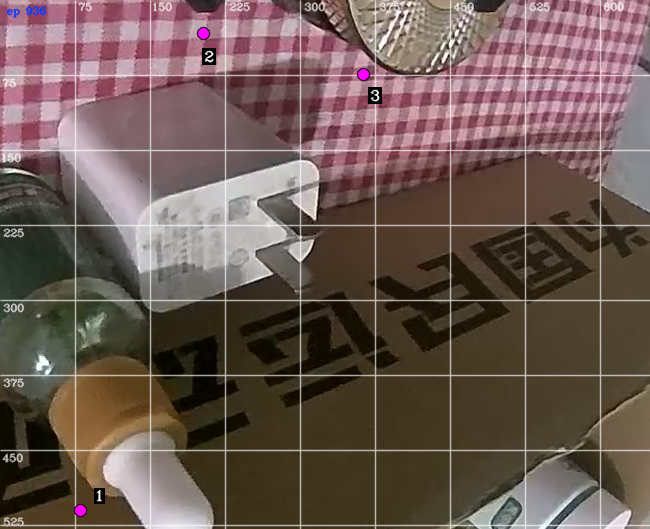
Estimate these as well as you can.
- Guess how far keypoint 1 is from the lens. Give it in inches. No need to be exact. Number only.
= 5
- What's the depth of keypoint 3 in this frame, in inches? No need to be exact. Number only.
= 9
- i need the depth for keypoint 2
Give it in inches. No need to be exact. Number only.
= 7
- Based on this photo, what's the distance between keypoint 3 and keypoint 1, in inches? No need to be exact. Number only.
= 6
